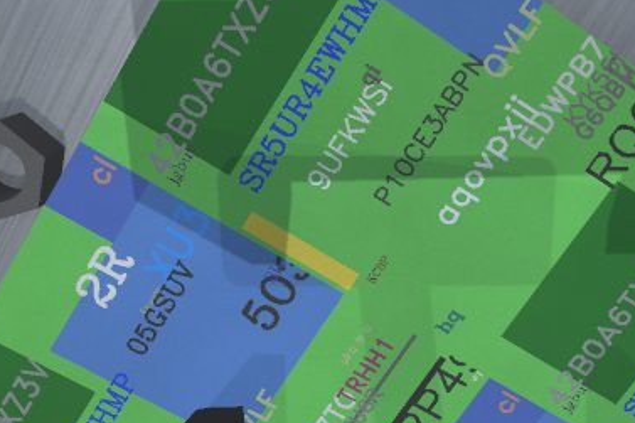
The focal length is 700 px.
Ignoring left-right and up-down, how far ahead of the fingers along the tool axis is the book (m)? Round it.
~0.04 metres.
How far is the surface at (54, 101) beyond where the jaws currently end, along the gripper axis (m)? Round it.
~0.05 metres.
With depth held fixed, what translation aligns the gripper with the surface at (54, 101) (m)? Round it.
0.08 metres left, 0.04 metres up.
